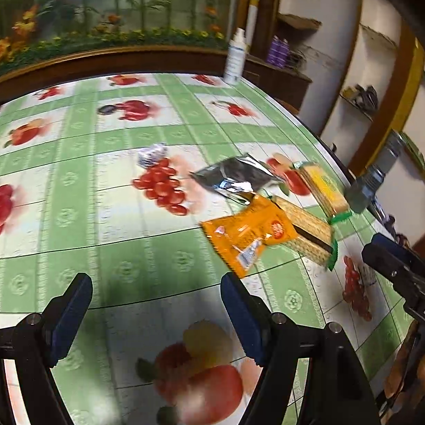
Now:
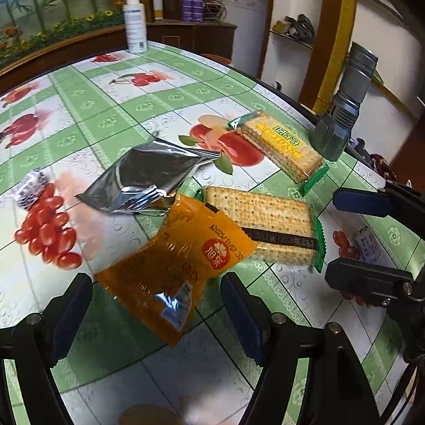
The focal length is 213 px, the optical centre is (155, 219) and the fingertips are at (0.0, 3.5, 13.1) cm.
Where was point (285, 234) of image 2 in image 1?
[315, 237]
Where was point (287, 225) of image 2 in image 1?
[317, 233]
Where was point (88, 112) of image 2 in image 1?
[194, 120]
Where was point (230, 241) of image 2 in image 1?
[285, 226]
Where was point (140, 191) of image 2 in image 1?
[238, 182]
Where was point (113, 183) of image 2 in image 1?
[218, 173]
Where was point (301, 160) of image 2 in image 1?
[334, 201]
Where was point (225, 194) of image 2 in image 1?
[285, 203]
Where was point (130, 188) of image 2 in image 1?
[231, 179]
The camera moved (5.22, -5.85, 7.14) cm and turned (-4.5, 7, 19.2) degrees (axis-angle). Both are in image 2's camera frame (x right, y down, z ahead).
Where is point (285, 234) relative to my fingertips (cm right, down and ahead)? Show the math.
Same point in image 1: (315, 237)
Lens distortion: too large to triangulate
Depth ≈ 12.4 cm
Right of the camera ≈ 8.7 cm
Down from the camera ≈ 1.0 cm
Offset = (right, down, depth) - fingertips = (8.7, 1.0, 12.4) - (0.0, 3.5, 13.1) = (8.7, -2.5, -0.7) cm
Is that point where the fingertips would close? no
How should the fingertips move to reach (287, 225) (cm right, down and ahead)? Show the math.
Same point in image 1: (317, 233)
Lens distortion: too large to triangulate
Depth ≈ 12.9 cm
Right of the camera ≈ 9.3 cm
Down from the camera ≈ 0.4 cm
Offset = (right, down, depth) - fingertips = (9.3, 0.4, 12.9) - (0.0, 3.5, 13.1) = (9.3, -3.1, -0.2) cm
Is that point where the fingertips would close? no
